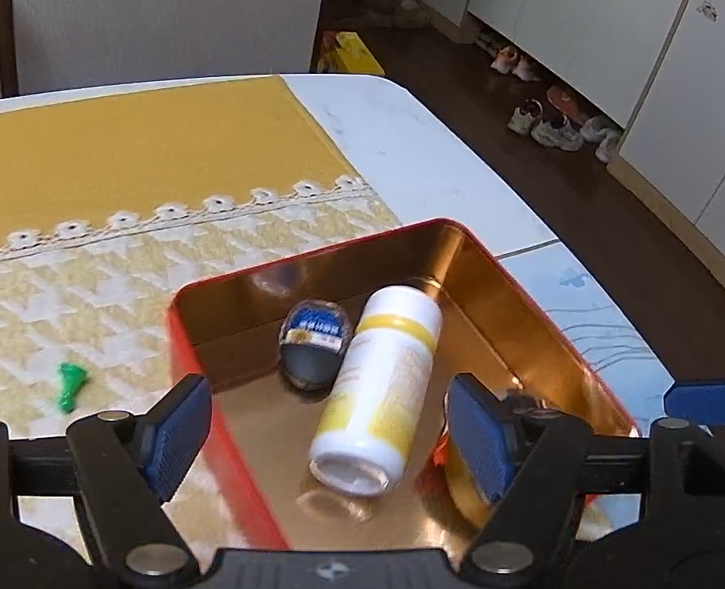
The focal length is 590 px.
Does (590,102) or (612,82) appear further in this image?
(590,102)

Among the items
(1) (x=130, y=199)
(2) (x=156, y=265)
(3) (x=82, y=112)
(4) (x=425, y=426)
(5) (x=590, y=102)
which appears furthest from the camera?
(5) (x=590, y=102)

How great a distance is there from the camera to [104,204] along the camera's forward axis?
386 mm

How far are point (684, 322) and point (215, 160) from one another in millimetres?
1599

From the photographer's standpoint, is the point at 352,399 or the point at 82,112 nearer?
the point at 352,399

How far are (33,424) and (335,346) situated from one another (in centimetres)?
17.1

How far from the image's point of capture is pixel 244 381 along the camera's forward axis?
317 millimetres

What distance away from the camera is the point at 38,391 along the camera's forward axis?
28.5cm

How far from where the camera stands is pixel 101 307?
1.089ft

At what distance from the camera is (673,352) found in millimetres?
1501

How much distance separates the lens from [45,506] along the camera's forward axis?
245 millimetres

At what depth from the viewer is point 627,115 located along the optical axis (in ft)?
6.278

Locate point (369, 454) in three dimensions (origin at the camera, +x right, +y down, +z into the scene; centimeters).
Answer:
(0.3, 7.0, 25.1)

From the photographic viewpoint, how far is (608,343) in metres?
0.407

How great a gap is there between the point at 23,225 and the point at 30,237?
1.5cm

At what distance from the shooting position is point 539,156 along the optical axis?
203.1cm

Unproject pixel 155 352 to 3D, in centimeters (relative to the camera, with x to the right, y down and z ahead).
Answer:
(-11.7, 3.5, 32.1)

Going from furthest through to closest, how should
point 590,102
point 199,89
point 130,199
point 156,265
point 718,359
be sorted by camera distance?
point 590,102, point 718,359, point 199,89, point 130,199, point 156,265

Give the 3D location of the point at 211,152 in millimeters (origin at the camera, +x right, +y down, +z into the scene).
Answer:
(-120, -113, 449)

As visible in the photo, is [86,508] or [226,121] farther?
[226,121]

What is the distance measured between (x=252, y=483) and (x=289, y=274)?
0.417 feet

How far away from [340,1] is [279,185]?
2.535 metres

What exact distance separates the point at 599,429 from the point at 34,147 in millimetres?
448
